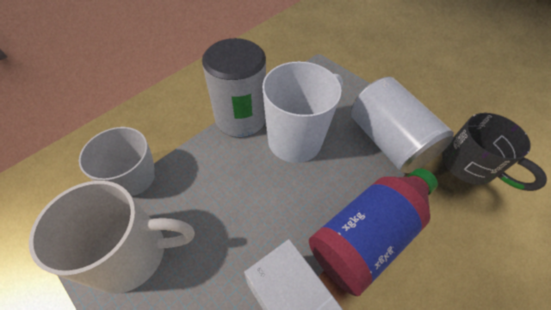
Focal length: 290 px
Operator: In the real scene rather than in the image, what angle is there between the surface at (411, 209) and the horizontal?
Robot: 23 degrees
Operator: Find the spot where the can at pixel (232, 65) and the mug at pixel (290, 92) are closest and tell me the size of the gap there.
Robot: 0.2 inches
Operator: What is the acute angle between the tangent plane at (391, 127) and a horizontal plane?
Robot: 55 degrees
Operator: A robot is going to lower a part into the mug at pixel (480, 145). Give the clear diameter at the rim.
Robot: 2.7 inches
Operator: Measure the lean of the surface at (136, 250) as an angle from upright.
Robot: 0 degrees
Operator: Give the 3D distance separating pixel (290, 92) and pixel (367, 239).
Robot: 8.2 inches
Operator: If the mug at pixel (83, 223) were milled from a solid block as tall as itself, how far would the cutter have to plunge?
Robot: 3.3 inches
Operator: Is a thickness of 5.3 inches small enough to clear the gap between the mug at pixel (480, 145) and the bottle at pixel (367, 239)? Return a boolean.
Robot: false
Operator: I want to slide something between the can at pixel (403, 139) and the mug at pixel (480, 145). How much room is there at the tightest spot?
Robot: 0.5 inches
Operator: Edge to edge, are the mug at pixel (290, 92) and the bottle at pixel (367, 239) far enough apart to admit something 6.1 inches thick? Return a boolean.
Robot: false
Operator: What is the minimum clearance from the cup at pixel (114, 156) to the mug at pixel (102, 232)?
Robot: 0.7 inches
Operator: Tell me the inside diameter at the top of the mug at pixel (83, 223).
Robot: 2.9 inches
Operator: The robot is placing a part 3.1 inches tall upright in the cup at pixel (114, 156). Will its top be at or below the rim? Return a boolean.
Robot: false
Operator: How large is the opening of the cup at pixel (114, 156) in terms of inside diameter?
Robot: 2.6 inches
